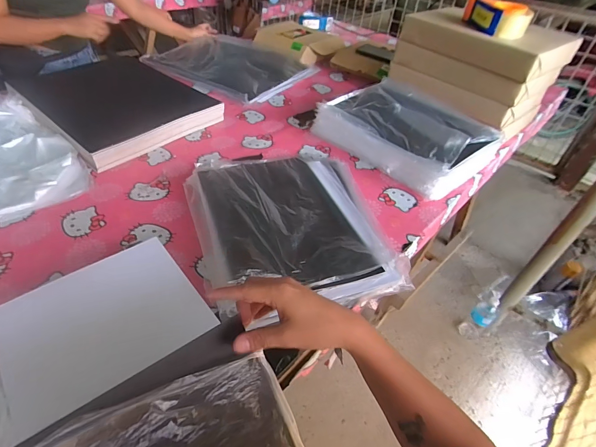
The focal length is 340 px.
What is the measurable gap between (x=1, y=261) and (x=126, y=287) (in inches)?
10.59

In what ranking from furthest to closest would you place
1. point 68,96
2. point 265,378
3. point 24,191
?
point 68,96, point 24,191, point 265,378

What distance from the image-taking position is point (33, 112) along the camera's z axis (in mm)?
946

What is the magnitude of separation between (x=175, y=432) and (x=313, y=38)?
59.80 inches

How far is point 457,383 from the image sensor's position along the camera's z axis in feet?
4.861

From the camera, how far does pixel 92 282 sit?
533mm

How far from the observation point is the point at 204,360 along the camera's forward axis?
0.369 metres

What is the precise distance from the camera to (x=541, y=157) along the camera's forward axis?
171.2 cm

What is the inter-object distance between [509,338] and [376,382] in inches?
62.92

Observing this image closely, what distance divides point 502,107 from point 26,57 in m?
1.574

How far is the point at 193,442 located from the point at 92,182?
640 mm

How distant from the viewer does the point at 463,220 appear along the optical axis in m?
1.685

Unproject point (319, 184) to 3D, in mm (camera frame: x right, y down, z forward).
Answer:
(48, -86, 773)

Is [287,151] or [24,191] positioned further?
[287,151]

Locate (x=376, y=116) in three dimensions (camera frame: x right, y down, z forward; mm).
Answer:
(203, -277, 903)

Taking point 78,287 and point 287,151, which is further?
point 287,151

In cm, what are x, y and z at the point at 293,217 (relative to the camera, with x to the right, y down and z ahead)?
(-1.0, -1.2, 68.6)

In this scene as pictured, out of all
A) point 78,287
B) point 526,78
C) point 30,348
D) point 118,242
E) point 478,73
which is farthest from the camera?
point 478,73

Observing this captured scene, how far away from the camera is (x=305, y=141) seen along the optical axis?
3.198ft

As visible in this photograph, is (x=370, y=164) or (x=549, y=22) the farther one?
(x=549, y=22)

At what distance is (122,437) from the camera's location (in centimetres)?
31.9

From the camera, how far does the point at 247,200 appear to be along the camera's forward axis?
2.254ft

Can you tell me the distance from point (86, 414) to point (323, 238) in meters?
0.443
